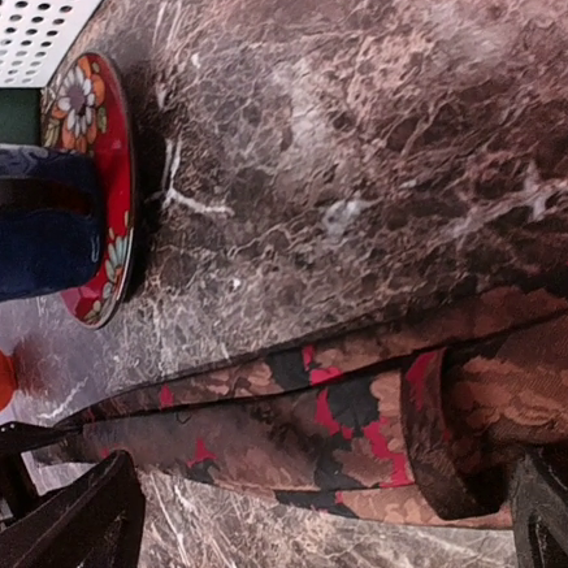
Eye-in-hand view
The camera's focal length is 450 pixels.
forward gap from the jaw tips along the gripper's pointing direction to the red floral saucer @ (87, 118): 0.185 metres.
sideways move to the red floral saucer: 0.145 metres left.
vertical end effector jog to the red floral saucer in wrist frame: 0.061 metres up.
